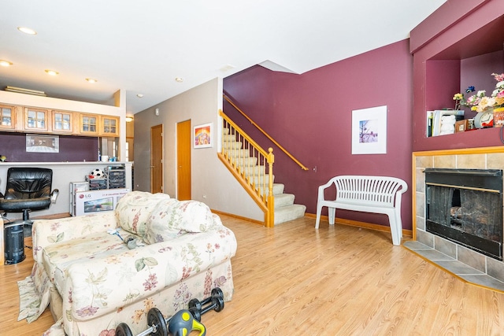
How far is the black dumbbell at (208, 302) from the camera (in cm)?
158.8
